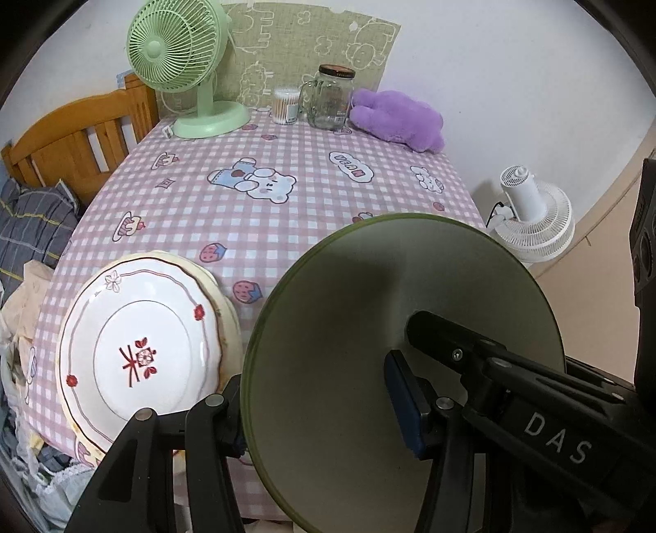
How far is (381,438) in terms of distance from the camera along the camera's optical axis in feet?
0.335

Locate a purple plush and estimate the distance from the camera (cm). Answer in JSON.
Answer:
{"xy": [399, 121], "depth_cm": 43.7}

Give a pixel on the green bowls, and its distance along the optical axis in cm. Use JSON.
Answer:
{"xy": [369, 308], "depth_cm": 11.2}

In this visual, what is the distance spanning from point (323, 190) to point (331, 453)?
335 mm

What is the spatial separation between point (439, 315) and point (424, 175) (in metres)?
0.413

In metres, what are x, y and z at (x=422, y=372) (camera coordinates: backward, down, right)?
(-0.121, 0.045, 0.048)

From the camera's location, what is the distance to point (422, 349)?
11.4 cm

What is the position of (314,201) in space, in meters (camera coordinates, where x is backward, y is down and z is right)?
(-0.334, -0.118, -0.023)

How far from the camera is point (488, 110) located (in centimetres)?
44.9

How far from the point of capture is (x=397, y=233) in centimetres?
9.7

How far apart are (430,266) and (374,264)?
1.10 inches

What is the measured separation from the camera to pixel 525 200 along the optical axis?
0.487 meters

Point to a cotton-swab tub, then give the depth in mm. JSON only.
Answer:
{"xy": [285, 105], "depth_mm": 403}

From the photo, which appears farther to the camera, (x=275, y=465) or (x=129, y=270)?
(x=129, y=270)

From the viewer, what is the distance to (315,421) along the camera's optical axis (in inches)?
3.58

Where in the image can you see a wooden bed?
(78, 139)

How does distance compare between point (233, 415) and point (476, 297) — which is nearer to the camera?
point (233, 415)

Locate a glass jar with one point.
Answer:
(330, 98)

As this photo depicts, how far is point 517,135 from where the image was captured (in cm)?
49.1

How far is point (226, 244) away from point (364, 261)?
0.221 metres

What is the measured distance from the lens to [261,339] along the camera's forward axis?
75mm

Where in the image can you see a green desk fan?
(180, 61)

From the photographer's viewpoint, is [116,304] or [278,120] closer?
[116,304]
